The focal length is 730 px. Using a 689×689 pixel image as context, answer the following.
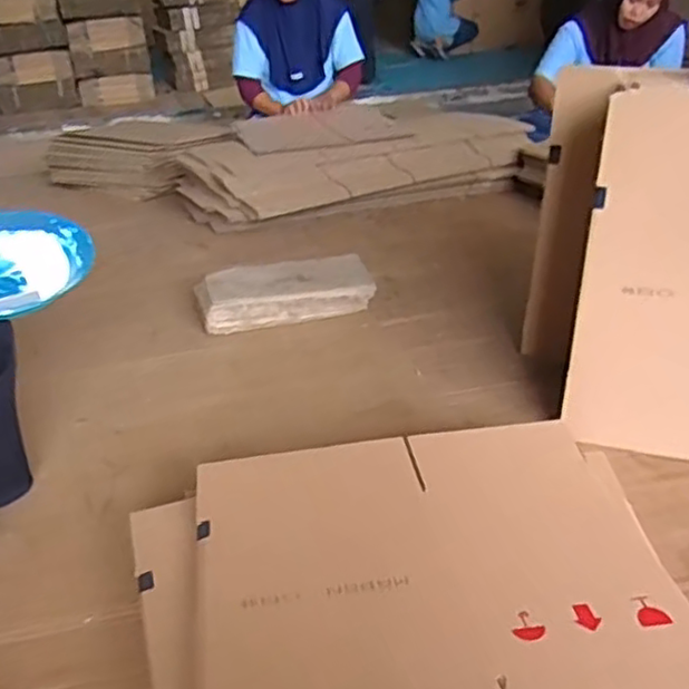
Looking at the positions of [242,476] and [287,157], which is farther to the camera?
[287,157]

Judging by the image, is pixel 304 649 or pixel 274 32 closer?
pixel 304 649

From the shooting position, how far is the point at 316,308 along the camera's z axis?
5.091ft

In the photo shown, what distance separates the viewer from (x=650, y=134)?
3.236ft

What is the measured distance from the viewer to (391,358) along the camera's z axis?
1.424m

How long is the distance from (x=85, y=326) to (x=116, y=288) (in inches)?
6.31

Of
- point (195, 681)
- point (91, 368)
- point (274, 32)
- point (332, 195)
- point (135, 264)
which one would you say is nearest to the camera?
point (195, 681)

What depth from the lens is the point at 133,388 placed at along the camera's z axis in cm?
137.6

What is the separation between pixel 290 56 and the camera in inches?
99.67

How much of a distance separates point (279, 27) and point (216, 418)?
1.722 m

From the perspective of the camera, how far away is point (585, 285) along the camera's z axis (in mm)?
1082

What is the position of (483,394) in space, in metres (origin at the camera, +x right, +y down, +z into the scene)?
(0.238, 0.088, 1.297)

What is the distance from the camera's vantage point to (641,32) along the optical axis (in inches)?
89.00

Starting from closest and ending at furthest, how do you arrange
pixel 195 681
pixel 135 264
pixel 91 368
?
pixel 195 681 < pixel 91 368 < pixel 135 264

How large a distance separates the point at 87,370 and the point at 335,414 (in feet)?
1.823

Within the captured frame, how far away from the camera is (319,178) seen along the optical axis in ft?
6.786

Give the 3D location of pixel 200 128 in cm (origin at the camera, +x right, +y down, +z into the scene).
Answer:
(-48.9, -72.2, 249.2)

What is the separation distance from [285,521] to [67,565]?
12.58 inches

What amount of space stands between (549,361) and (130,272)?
104.7 cm

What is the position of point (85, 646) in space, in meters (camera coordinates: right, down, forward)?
(-0.317, 0.370, 0.854)

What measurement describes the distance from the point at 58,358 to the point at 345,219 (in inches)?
36.63

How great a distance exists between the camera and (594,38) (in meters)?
2.383

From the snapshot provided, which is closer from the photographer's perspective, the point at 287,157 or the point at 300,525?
the point at 300,525
